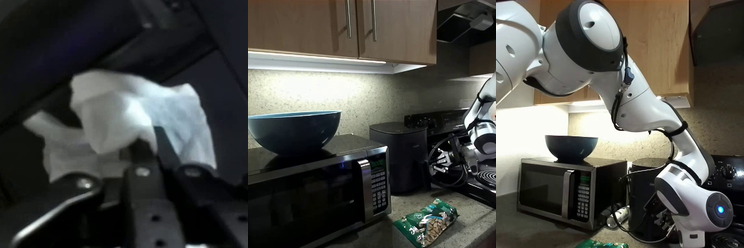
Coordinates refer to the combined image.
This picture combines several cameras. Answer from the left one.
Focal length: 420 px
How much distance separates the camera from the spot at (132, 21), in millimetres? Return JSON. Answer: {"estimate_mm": 125}
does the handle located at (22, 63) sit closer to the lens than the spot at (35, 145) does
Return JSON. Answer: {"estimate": true}
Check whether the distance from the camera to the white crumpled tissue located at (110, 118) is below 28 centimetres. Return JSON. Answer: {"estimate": true}
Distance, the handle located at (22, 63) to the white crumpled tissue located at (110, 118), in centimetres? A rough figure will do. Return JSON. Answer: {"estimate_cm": 4}
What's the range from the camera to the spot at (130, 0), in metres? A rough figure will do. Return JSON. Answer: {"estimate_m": 0.12}
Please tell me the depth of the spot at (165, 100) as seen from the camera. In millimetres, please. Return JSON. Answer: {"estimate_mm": 159}
